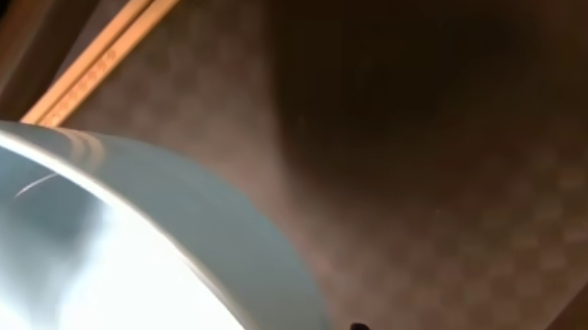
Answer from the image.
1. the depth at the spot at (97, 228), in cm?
12.1
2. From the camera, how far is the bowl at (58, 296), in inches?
4.9
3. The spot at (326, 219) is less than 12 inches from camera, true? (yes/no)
Yes.
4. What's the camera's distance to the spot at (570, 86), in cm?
21.4
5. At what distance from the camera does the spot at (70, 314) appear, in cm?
12.6
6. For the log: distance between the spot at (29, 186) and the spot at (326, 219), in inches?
5.8
